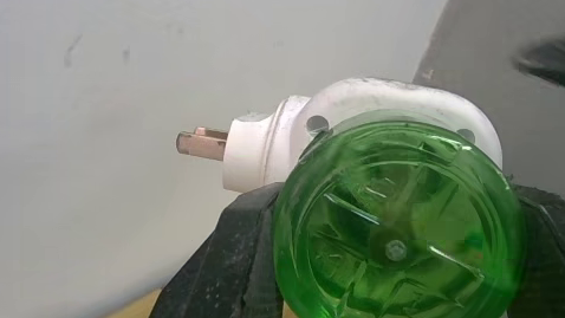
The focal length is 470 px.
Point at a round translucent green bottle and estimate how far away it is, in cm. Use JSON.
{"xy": [400, 226], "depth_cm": 8.2}
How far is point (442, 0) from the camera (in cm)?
59.5
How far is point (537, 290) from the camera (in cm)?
7.5
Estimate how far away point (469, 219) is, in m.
0.08
